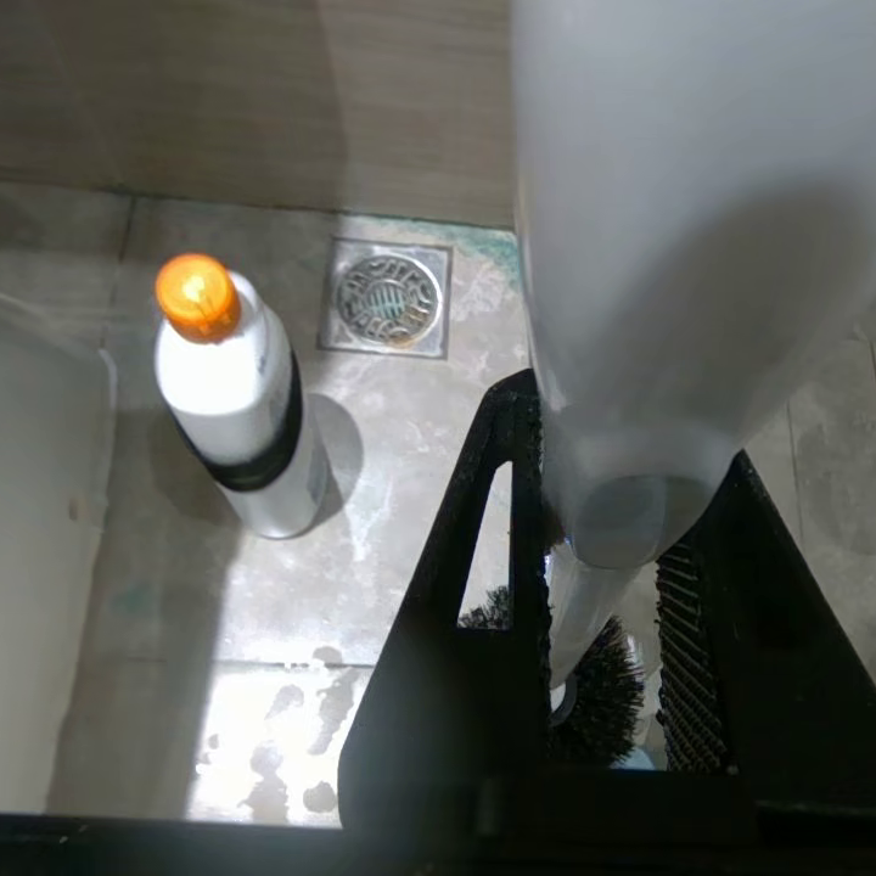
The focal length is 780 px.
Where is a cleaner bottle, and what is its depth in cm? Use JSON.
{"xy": [228, 372], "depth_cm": 34.9}
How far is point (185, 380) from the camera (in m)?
0.347
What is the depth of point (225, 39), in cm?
50.0
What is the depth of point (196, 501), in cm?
56.6
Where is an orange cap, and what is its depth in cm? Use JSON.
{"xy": [195, 293], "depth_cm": 32.1}
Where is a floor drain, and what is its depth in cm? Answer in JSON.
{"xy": [385, 299], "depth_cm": 64.6}
